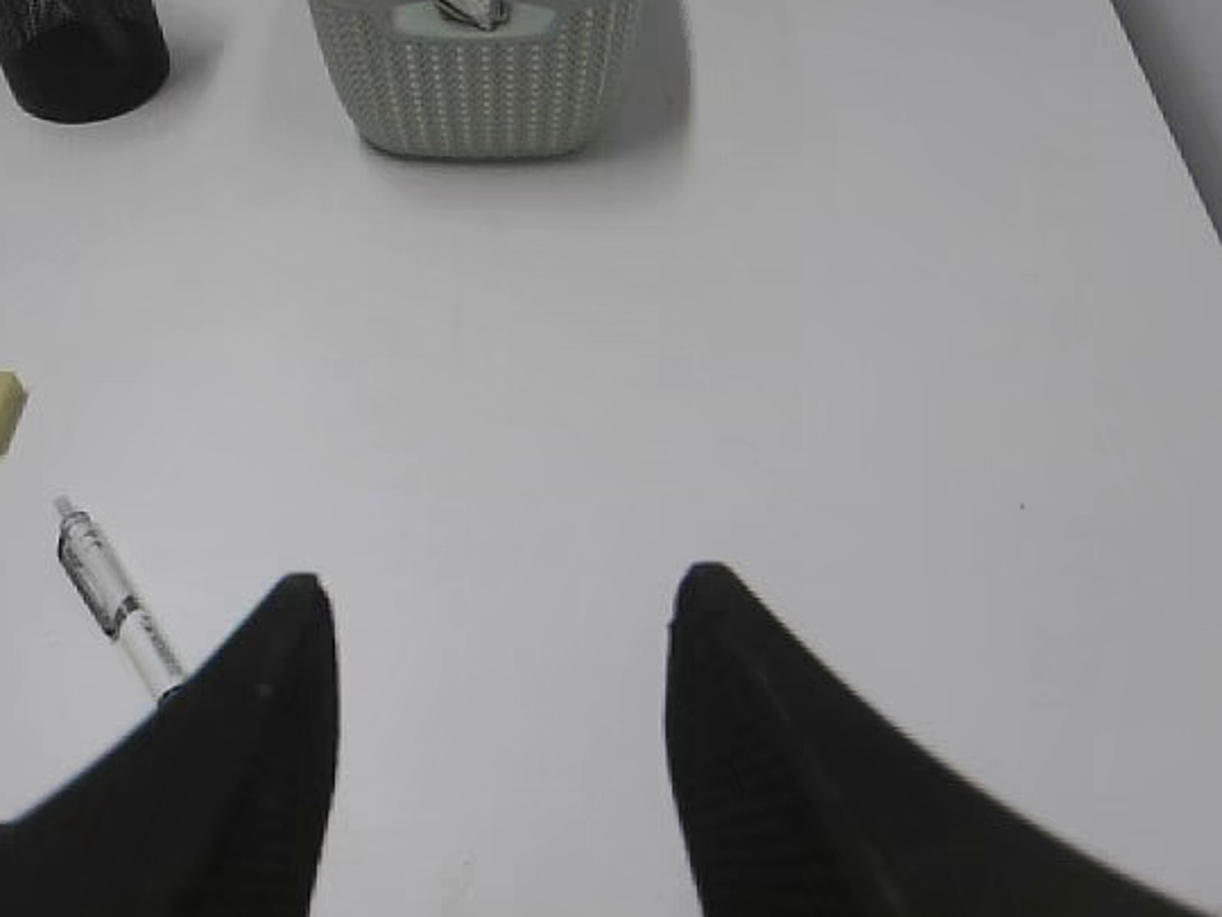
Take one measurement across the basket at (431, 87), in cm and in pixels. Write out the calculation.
True size ≈ 13.5 cm
Opposite edges: (320, 40), (634, 40)
Size in pixels = 634 − 320 = 314 px
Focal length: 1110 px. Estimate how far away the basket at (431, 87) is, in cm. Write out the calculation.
Distance from the camera = focal length × true size / size in pixels = 1110 × 13.5 / 314 = 47.7 cm
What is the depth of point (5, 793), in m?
0.342
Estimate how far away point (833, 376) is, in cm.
43.7
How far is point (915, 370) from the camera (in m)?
0.439
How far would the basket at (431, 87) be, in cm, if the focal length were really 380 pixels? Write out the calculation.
Distance from the camera = focal length × true size / size in pixels = 380 × 13.5 / 314 = 16.3 cm
